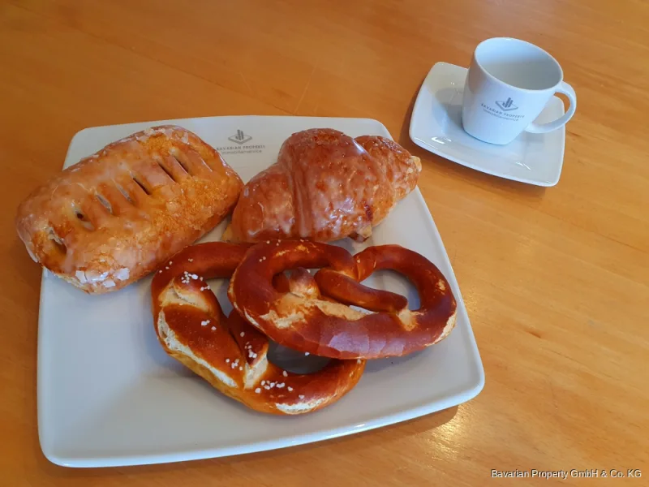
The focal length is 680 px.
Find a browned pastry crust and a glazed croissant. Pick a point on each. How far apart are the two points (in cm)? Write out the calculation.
Browned pastry crust: at (127, 209), depth ≈ 43.4 cm
Glazed croissant: at (324, 188), depth ≈ 44.5 cm
Offset across the image ≈ 12.7 cm
Depth offset = 44.5 - 43.4 = 1.1 cm
Distance = √(offset across the image² + depth offset²) = √(12.7² + 1.1²) = 12.7 cm
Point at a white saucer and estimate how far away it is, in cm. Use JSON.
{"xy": [474, 152], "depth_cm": 56.5}
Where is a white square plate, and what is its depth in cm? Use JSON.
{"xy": [178, 405], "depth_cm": 39.5}
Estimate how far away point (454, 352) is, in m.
0.43
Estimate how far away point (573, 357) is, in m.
0.46
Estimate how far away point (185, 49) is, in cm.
62.2
